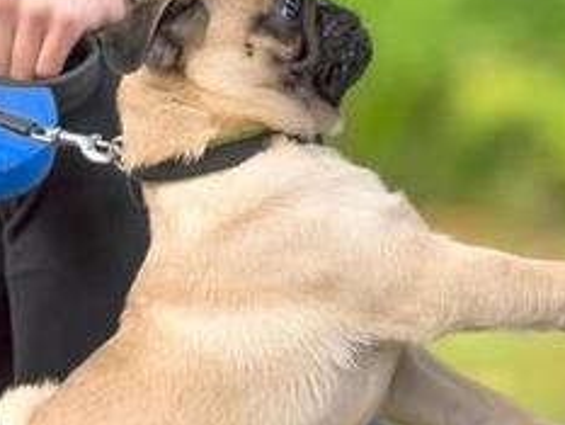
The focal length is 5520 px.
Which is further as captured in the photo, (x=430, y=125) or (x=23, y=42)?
(x=430, y=125)

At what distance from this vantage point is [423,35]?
46.3ft

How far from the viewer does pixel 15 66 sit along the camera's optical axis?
671 cm

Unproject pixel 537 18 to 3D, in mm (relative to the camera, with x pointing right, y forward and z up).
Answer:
(657, 14244, 501)

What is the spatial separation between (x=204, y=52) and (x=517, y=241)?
6.89m

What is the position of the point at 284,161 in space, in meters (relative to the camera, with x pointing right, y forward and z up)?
(0.00, 6.64, 0.06)

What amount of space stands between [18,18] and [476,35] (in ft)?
25.3

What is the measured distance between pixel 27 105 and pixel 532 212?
7.46 m

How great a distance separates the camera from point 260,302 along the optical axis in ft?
21.4

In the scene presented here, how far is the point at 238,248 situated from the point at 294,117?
0.22 meters

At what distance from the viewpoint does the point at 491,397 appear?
271 inches

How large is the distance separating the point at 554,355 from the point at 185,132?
18.1 ft

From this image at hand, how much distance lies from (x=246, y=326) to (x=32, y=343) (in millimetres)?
577

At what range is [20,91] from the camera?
655 cm

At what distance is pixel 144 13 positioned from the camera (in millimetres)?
6496

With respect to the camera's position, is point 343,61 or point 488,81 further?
point 488,81

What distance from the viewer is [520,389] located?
11505 millimetres

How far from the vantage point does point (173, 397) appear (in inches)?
254

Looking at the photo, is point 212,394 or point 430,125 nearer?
point 212,394

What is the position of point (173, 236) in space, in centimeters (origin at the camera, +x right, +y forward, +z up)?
(-13, 662, -3)

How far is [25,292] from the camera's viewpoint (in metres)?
6.93
